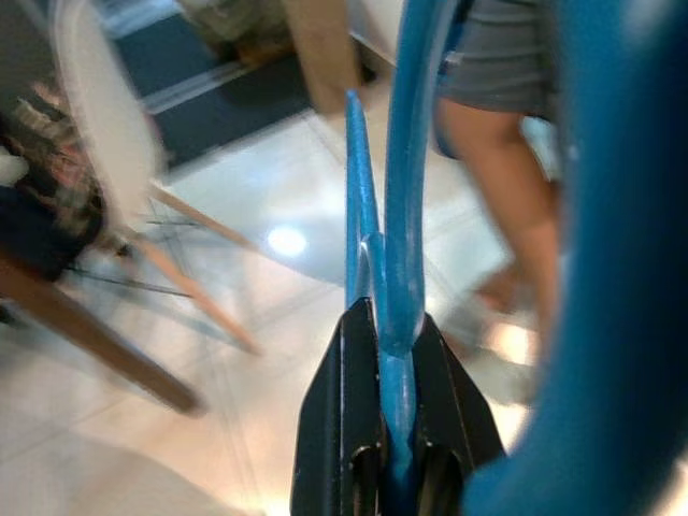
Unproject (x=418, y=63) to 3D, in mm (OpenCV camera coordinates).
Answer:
(12, -29, 66)

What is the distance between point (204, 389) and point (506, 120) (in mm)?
799

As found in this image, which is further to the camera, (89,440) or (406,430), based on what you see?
(89,440)

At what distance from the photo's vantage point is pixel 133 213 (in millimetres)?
772

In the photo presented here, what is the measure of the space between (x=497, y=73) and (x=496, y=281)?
455 mm

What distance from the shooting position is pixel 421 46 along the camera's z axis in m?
0.065

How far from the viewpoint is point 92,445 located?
0.927m

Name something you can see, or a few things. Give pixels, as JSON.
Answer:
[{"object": "blue hanger rod", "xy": [402, 215]}]

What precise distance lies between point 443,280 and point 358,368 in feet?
3.053

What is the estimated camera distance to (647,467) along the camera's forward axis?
0.186 ft

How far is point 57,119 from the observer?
2.310 feet

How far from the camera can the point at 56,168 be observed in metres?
0.706

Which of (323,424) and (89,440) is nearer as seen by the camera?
(323,424)

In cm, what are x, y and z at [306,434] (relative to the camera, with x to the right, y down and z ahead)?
(-0.5, 2.8, 6.7)

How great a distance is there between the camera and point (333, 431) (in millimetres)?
65

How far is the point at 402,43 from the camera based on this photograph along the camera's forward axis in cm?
6.6

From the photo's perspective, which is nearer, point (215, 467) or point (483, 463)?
point (483, 463)

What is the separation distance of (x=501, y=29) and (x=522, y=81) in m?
0.066
